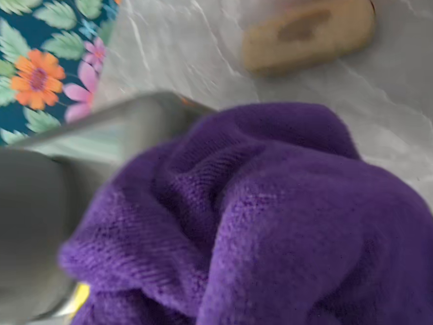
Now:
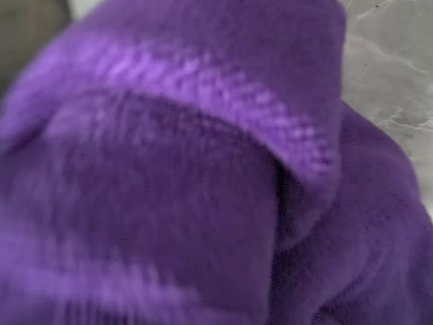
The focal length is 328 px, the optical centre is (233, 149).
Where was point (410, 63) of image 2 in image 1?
out of view
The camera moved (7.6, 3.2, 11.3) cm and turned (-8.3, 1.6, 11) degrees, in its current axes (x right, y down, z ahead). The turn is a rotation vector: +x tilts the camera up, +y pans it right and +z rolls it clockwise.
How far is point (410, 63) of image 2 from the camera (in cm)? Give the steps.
Match in image 1: out of view, so can't triangulate
Estimated depth ≈ 19.9 cm
